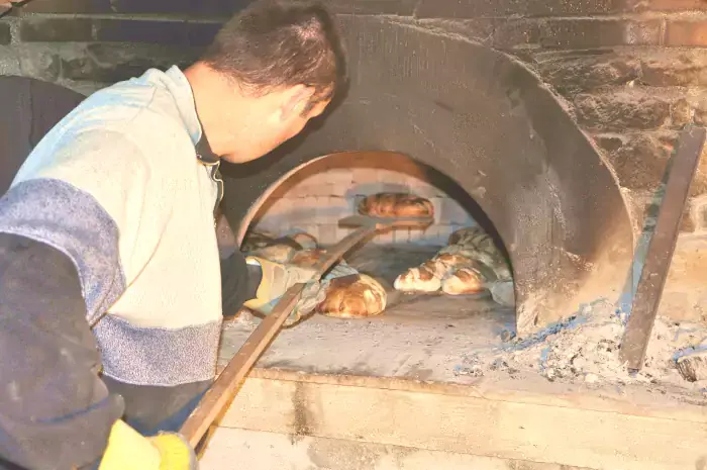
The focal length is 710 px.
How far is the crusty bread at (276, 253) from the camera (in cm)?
325.6
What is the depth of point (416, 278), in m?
3.082
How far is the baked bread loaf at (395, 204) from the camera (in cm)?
351.2
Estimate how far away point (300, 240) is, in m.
3.586
